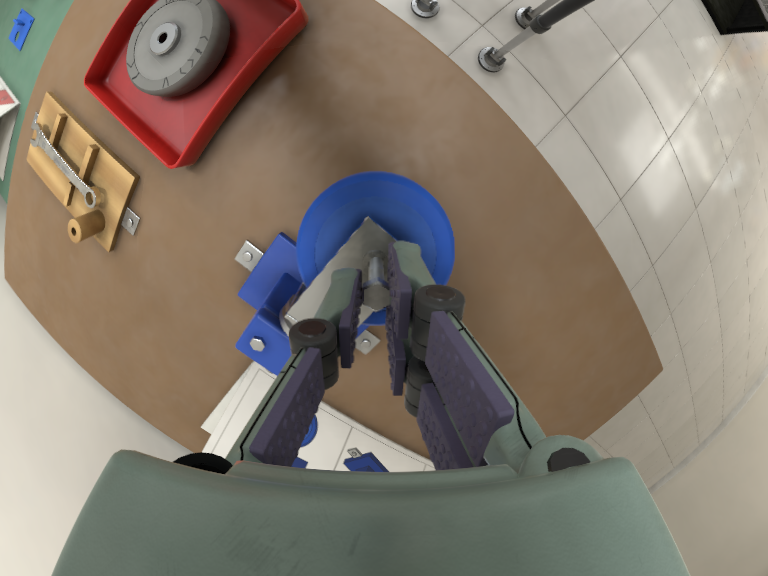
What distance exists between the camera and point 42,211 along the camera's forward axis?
0.781 ft

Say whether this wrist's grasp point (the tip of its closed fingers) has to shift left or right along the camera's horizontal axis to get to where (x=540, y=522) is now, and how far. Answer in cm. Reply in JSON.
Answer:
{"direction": "right", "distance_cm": 2.3}

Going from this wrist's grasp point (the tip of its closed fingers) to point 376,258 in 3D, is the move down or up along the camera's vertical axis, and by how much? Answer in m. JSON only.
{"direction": "up", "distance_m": 0.023}

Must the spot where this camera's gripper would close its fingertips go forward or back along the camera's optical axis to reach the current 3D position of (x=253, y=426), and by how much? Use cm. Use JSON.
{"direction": "back", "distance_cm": 7.0}

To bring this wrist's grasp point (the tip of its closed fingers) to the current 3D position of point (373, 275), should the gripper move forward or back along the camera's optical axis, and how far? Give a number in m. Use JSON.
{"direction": "forward", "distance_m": 0.020}

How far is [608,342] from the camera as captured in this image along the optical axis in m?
0.335

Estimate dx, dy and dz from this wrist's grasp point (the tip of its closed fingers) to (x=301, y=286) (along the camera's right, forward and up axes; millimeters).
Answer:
(-57, 98, 8)

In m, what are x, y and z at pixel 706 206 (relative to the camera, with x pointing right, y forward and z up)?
(1.780, 1.049, 0.450)

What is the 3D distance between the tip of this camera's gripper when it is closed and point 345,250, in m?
0.055

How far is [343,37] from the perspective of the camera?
0.656 feet

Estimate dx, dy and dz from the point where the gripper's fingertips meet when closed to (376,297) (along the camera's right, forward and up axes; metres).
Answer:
(0.001, 0.007, 0.003)

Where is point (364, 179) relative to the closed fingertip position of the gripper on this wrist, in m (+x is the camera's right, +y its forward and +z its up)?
(-0.007, 0.039, 0.067)

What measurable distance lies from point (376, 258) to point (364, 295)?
0.041 meters

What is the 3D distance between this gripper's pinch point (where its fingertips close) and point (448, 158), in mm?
174

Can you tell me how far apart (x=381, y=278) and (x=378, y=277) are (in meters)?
0.010

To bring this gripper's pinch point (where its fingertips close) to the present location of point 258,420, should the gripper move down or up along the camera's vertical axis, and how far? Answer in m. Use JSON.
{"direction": "down", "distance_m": 0.022}

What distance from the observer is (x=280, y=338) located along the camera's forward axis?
21.2 cm

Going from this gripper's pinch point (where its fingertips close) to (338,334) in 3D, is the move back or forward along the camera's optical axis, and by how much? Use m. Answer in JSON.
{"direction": "back", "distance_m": 0.022}

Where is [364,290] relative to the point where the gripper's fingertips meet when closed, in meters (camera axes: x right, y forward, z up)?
(-0.004, 0.005, 0.006)
